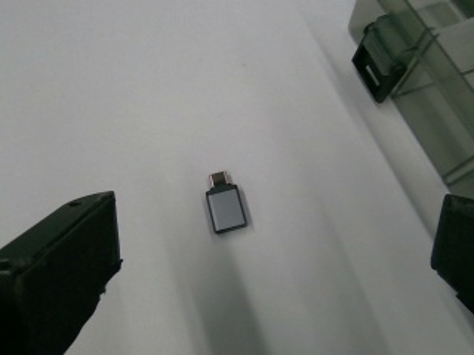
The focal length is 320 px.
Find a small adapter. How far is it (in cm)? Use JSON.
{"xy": [228, 218], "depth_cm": 13.6}
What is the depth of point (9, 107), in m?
0.169
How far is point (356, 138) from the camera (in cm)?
15.3
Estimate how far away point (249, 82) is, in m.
0.167
